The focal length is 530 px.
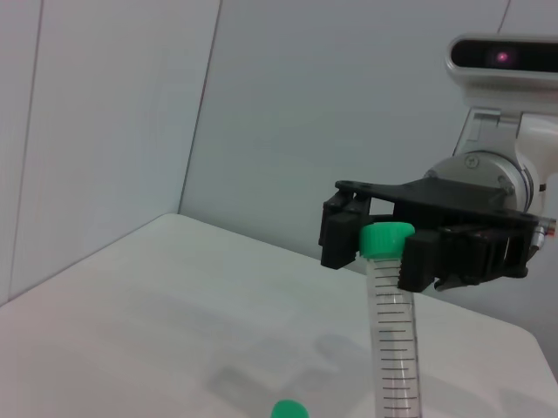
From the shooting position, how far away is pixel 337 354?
599mm

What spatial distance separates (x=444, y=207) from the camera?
0.937ft

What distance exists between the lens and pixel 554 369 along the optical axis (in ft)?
2.746

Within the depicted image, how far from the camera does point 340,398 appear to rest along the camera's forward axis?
524 mm

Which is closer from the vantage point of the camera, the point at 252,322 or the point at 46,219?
the point at 46,219

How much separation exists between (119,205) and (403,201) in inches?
19.11

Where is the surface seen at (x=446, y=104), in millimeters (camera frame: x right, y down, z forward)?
(251, -156, 773)

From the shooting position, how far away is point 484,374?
2.120 ft

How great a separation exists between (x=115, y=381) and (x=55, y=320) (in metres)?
0.105

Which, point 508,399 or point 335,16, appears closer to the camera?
point 508,399

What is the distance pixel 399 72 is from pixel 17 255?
55.9 cm

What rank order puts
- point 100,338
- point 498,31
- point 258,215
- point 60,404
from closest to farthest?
point 60,404
point 100,338
point 498,31
point 258,215

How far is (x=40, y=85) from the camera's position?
1.569 feet

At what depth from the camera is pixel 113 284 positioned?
0.614 m

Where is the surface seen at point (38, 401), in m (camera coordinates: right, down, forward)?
(-0.182, 0.148, 0.417)

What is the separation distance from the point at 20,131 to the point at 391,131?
20.42 inches

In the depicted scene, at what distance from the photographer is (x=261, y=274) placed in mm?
744

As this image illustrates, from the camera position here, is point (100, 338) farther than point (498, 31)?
No

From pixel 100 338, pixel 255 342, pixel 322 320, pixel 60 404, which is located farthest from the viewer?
pixel 322 320

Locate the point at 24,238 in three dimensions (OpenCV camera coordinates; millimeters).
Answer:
(-243, 26, 525)

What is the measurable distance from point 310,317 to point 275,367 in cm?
13.1

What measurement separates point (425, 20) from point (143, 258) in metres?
0.511

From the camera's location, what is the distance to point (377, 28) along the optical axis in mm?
772
